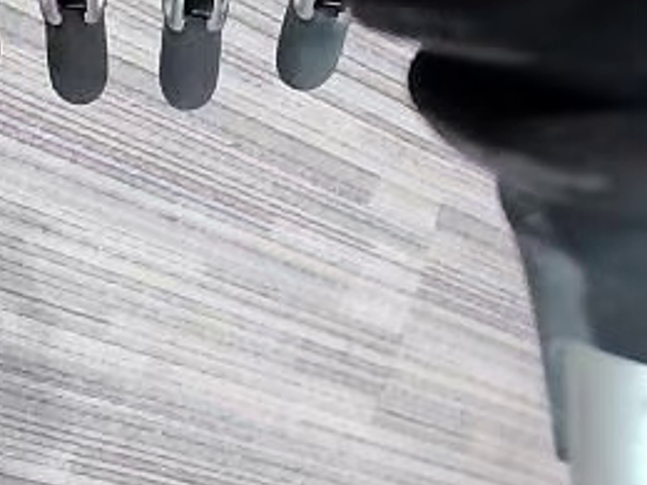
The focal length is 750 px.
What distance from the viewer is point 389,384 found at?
28.97 inches

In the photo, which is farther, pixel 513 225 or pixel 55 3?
pixel 55 3

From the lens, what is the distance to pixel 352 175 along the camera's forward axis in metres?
0.712

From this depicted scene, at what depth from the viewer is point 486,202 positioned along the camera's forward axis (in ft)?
2.621

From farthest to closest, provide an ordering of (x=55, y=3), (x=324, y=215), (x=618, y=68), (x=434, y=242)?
(x=434, y=242)
(x=324, y=215)
(x=55, y=3)
(x=618, y=68)

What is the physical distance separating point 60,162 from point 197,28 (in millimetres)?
423

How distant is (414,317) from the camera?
2.468 feet

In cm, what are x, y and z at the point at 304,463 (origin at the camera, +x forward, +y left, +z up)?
(68.7, 1.7, -19.9)

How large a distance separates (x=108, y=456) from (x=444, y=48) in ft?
1.893

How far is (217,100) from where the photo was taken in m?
0.636

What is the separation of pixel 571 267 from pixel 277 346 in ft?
1.970

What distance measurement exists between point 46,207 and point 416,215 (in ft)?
1.171

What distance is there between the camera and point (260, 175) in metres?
0.659

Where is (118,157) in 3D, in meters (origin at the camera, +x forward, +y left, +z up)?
(0.589, 0.162, 0.068)

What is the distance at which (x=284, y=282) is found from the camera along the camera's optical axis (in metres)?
0.675

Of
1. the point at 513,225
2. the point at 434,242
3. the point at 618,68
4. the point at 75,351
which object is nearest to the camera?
the point at 618,68

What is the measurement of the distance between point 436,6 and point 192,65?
0.418ft

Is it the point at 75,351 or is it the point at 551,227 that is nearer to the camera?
the point at 551,227

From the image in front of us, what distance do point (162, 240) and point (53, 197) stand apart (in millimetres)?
97

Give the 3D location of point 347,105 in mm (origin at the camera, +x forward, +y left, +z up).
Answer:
(709, -19, 123)

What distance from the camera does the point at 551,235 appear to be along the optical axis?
0.259 feet

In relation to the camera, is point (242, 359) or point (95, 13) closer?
point (95, 13)

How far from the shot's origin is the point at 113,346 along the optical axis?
0.589 meters
